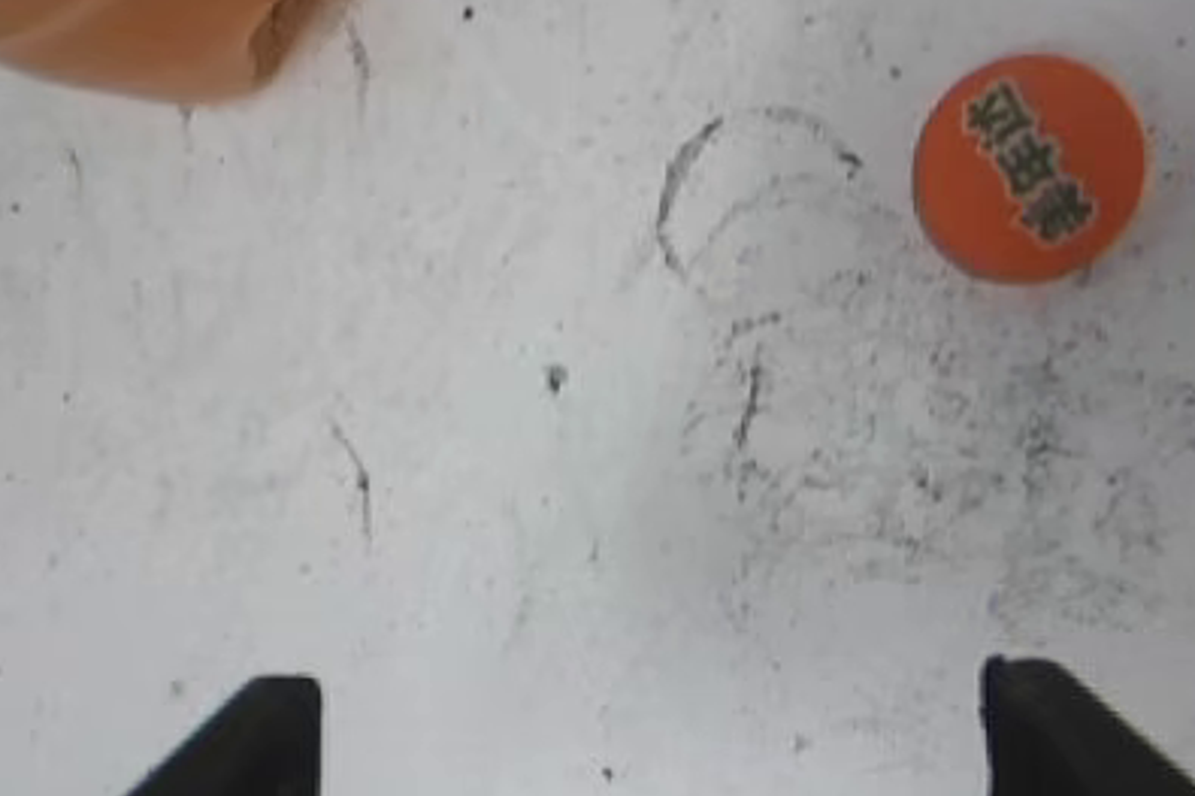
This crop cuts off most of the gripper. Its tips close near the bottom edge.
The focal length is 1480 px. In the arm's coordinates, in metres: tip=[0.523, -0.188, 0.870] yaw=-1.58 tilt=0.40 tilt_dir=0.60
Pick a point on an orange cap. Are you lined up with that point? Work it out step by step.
Orange cap: pixel (1030, 167)
Where the gripper would land: (793, 598)
Gap right in the image ≈ 0.030 m
Gap up in the image ≈ 0.057 m
Image right, in the arm's axes = (cos(yaw), sin(yaw)) = (cos(-1.58), sin(-1.58)) = (-0.009, -1.000)
Image up, in the arm's axes = (-sin(yaw), cos(yaw)) = (1.000, -0.009)
Move = gap right · image right + gap up · image up = 0.030 · (-0.009, -1.000) + 0.057 · (1.000, -0.009) = (0.057, -0.031) m
Goal = tip + move = (0.523, -0.188) + (0.057, -0.031) = (0.580, -0.219) m
Distance to move = √(0.057² + (-0.031)²) = 0.065 m
Lined up (within 0.02 m)? 0.065 ≥ 0.02, so no
